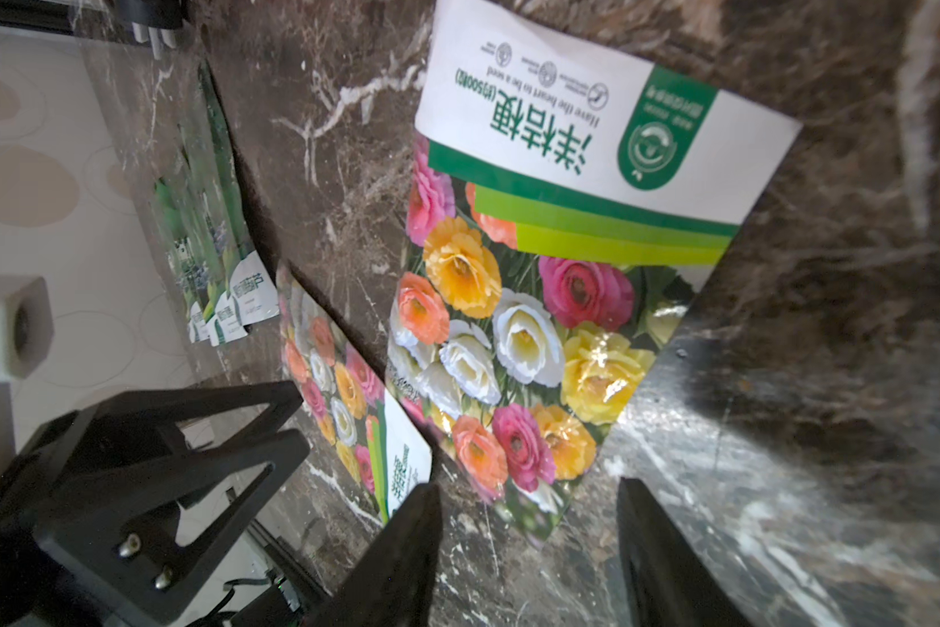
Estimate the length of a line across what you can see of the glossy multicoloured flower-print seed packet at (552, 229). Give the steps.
Actual span ≈ 16.9 cm
Endpoints: (461, 467), (621, 53)
Apparent span = √((621 − 461)² + (467 − 53)²) = 444 px
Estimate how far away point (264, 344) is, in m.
0.338
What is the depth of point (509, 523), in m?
0.176
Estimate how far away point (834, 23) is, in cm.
7.2
